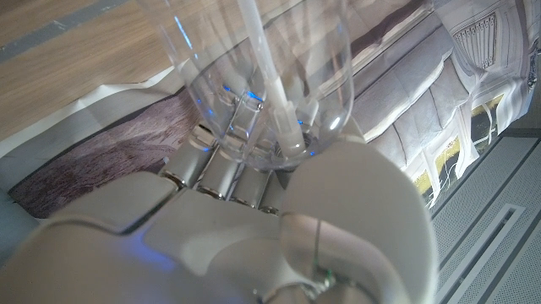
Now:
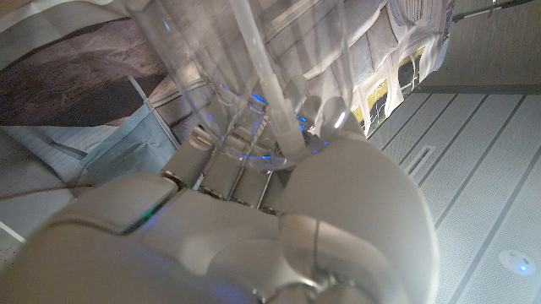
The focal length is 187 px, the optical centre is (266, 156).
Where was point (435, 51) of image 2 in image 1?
[518, 98]
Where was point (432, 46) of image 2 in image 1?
[513, 93]
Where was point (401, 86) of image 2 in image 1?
[474, 140]
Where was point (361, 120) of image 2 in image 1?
[428, 187]
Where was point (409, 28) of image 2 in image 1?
[480, 76]
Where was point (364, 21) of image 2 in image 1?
[427, 75]
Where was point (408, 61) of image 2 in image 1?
[481, 111]
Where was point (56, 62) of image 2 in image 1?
[92, 155]
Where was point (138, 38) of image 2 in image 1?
[179, 114]
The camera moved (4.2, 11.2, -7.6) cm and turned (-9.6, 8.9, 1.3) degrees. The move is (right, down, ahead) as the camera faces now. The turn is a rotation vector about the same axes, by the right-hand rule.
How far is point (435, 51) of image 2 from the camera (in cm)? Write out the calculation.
Same point in image 1: (518, 98)
Lens distortion: small, but non-square pixels can throw off triangulation
Estimated depth ≈ 94.0 cm
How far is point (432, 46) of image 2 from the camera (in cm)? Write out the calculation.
Same point in image 1: (513, 93)
Lens distortion: small, but non-square pixels can throw off triangulation
Estimated depth ≈ 92.3 cm
